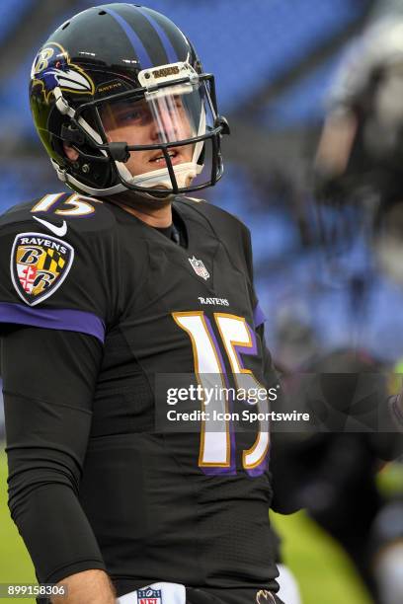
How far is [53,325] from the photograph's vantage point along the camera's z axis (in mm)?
3027

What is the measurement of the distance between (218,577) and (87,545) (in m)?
0.32

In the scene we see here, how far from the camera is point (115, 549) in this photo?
10.1ft

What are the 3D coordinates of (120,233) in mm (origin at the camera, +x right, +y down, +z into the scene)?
(-132, -111, 3316)

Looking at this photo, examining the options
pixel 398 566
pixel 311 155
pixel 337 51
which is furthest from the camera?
pixel 337 51

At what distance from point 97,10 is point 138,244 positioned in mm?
621

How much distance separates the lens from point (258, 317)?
387 cm

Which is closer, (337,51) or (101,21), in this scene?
(101,21)

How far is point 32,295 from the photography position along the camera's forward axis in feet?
9.98

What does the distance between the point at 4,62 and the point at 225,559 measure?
536 inches

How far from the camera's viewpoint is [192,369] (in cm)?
322

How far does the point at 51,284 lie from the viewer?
10.1 ft

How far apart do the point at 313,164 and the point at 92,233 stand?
368 inches

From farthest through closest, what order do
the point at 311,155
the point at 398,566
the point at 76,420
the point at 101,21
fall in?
the point at 311,155 → the point at 398,566 → the point at 101,21 → the point at 76,420

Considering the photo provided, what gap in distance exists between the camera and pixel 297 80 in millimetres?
17547

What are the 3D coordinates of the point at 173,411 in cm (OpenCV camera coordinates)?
(-4, 17, 312)

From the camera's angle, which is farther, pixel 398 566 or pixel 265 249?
pixel 265 249

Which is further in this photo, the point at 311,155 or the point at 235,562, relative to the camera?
the point at 311,155

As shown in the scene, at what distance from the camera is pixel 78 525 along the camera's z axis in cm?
285

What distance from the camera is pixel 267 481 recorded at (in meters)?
3.39

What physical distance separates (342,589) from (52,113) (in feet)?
19.0

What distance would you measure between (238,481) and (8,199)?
14.5 m

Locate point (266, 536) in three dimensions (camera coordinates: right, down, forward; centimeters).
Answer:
(10, 38, 330)
